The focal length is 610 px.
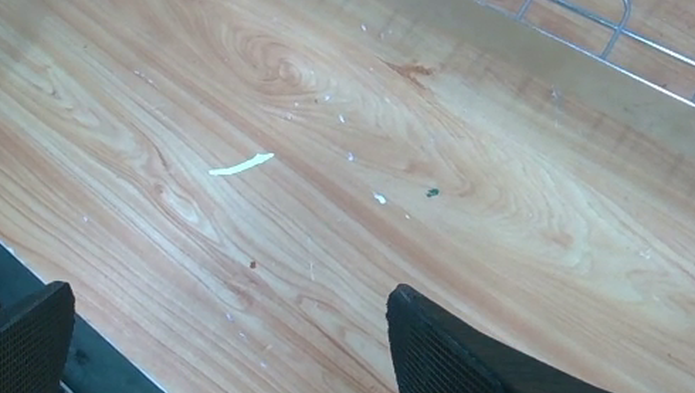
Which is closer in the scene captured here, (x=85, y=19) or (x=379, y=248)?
(x=379, y=248)

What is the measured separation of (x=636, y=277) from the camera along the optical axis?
29.4 cm

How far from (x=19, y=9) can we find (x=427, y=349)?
1.098 feet

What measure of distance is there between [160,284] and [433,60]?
0.18 metres

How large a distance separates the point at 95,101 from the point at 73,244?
8.1cm

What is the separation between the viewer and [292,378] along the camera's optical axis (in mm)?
277

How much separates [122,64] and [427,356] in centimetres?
27.3

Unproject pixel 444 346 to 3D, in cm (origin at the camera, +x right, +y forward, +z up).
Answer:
(1.6, 10.8, -2.6)

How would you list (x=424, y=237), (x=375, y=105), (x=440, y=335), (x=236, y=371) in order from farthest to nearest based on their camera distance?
(x=375, y=105), (x=424, y=237), (x=236, y=371), (x=440, y=335)

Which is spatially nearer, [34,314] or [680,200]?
[34,314]

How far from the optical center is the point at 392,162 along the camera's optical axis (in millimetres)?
311

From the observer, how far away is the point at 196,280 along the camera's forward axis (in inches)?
11.44

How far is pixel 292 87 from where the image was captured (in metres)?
0.32

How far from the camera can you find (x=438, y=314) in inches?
4.86

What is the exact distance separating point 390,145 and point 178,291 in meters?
0.13

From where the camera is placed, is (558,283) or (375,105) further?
(375,105)

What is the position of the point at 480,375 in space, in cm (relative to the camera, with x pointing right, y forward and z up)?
(1.9, 9.3, -2.6)

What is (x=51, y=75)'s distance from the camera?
1.066 feet

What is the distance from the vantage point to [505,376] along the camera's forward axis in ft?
0.30

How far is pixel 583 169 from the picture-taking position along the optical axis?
310mm

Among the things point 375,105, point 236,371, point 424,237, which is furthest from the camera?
point 375,105

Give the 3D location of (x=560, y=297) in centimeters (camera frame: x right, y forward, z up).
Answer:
(9.5, 29.1, -4.6)

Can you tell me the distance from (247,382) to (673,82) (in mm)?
251
